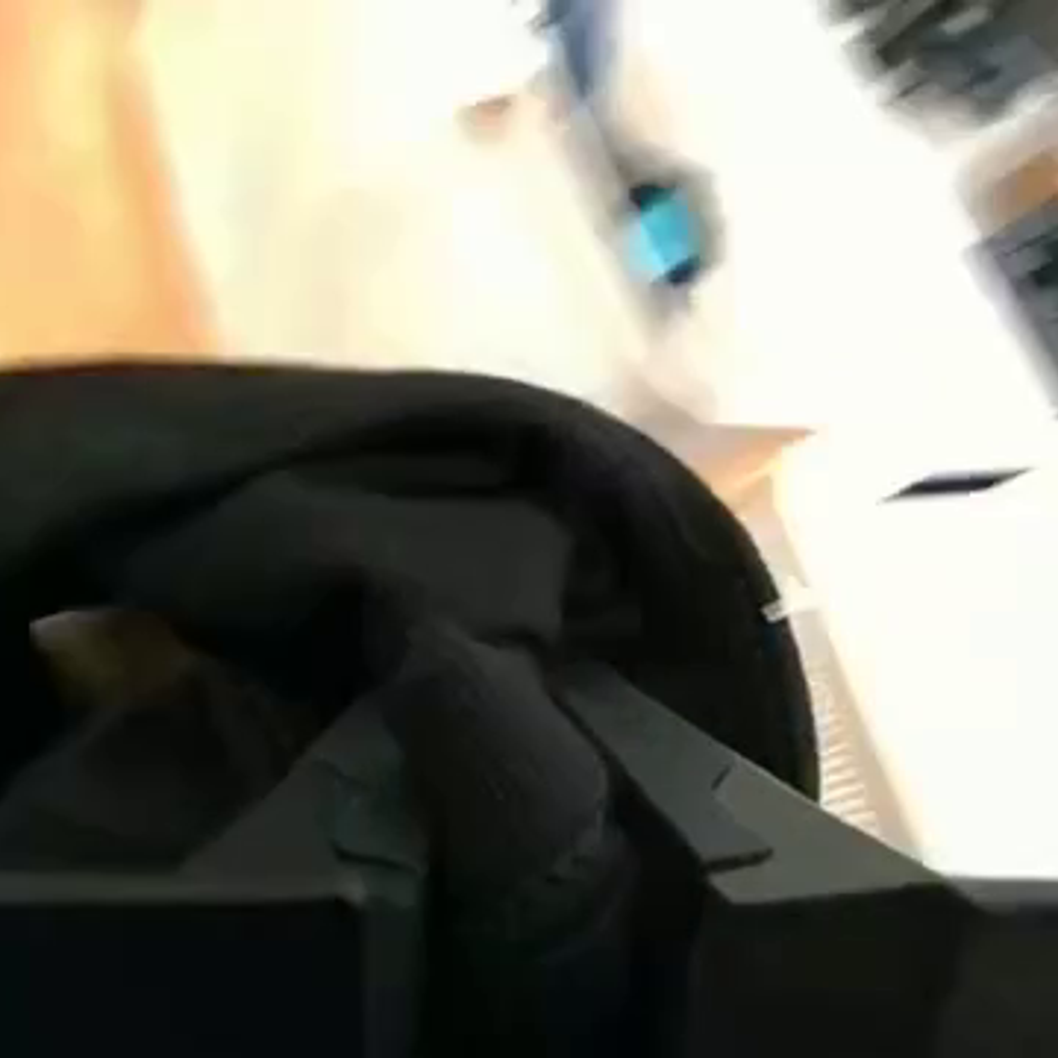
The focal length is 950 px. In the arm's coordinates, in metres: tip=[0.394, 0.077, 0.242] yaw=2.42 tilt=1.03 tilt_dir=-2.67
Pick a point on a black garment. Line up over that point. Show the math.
Black garment: at (465, 692)
Where the gripper would land: (15, 961)
Offset right in the picture ≈ -0.022 m (measured parallel to the ground, though from here the point appears right of the landing spot)
Offset up in the picture ≈ -0.014 m (measured parallel to the ground, though from here the point appears above the landing spot)
Picture right, in the arm's axes = (cos(yaw), sin(yaw)) = (cos(2.42), sin(2.42)) = (-0.751, 0.661)
Picture up, in the arm's axes = (-sin(yaw), cos(yaw)) = (-0.661, -0.751)
Move = offset right × picture right + offset up × picture up = -0.022 × (-0.751, 0.661) + (-0.014) × (-0.661, -0.751) = (0.026, -0.004) m
Goal = tip + move = (0.394, 0.077) + (0.026, -0.004) = (0.420, 0.073) m
Length of the move = √(0.026² + (-0.004)²) = 0.026 m
Lined up to begin with (within 0.02 m)? 0.026 ≥ 0.02, so no
